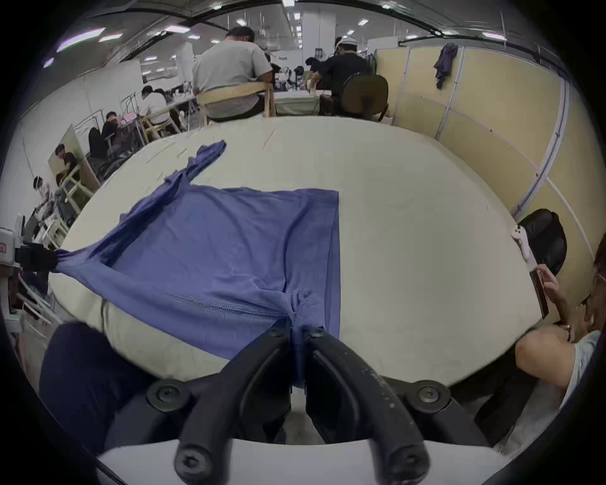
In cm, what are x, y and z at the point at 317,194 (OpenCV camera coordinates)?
(3.0, -10.2, 36.5)

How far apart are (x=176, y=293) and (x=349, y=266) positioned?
0.261 meters

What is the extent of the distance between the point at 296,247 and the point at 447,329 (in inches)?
10.75

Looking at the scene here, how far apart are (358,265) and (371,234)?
7.2 cm

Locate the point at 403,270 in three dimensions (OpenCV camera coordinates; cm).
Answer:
(16.2, 4.5, 25.9)

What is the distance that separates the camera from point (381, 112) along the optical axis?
3.823 ft

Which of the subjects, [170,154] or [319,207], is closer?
[319,207]

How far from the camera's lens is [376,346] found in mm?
192

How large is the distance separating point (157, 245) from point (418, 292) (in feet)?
1.522

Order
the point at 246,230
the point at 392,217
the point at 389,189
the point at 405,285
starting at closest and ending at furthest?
the point at 405,285 → the point at 246,230 → the point at 392,217 → the point at 389,189

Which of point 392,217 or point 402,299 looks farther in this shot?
point 392,217

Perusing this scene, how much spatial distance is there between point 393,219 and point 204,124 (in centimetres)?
152.8

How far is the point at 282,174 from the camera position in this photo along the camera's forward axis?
422 mm

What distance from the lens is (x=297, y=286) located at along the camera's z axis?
0.238 metres

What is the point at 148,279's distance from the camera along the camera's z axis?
0.728 ft

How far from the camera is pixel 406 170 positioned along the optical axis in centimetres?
46.5

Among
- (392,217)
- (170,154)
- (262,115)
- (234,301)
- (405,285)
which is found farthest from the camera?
(262,115)

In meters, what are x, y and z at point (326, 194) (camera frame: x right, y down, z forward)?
(0.049, -0.104, 0.368)

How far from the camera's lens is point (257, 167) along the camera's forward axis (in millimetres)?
448

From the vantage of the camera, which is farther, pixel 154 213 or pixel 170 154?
pixel 170 154

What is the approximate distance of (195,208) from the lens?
33.1cm

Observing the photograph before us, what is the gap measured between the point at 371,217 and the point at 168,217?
42.4 centimetres

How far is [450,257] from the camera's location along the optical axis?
272mm
